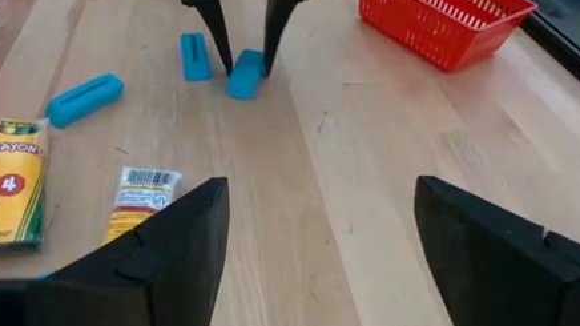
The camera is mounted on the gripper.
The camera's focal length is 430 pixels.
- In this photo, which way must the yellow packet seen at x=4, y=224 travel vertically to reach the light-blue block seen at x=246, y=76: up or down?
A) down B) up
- B) up
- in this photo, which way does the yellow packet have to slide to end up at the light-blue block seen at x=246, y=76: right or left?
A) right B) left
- A) right
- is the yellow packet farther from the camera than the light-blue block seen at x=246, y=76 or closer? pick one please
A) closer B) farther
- A) closer
